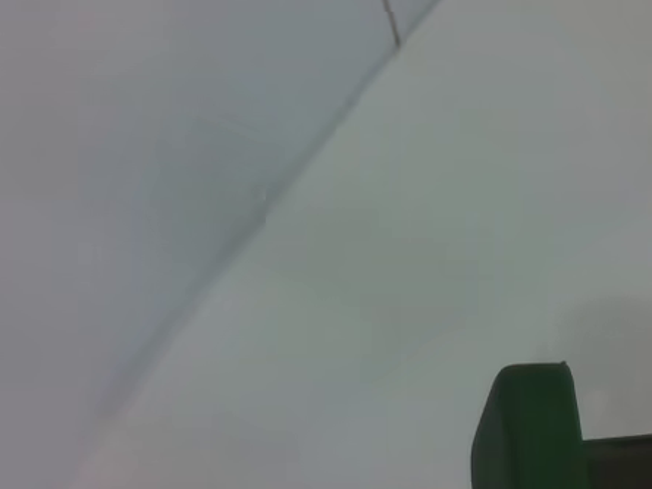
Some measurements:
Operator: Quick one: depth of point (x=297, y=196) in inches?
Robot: 19.1 in
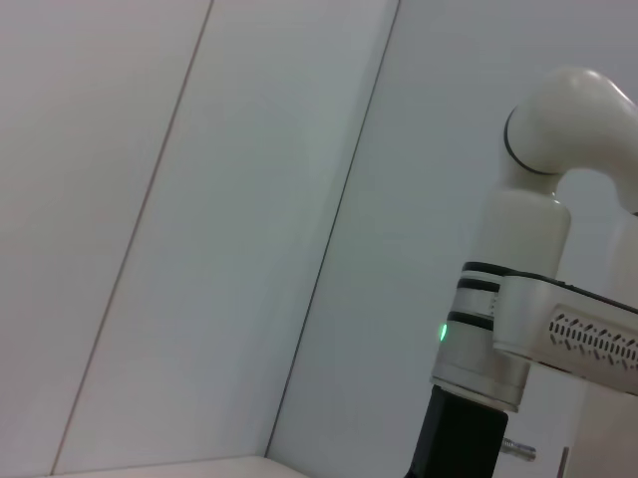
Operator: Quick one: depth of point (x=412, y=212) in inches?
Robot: 34.2 in
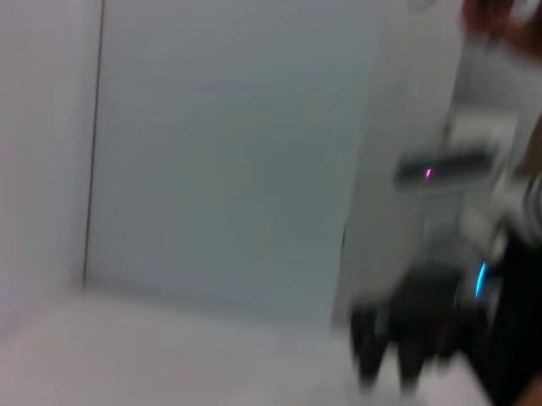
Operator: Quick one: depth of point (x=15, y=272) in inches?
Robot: 24.4 in
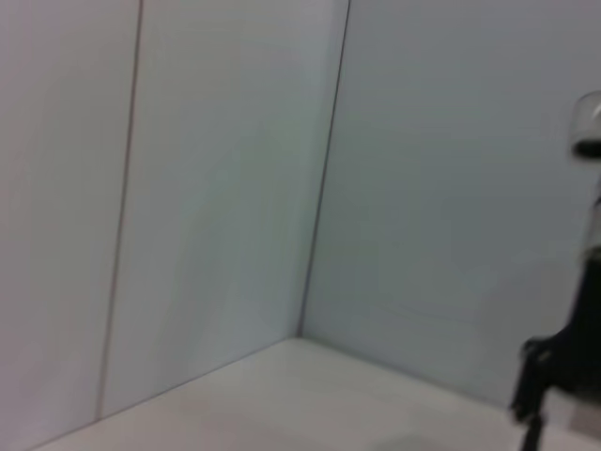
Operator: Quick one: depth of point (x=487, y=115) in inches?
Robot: 28.1 in
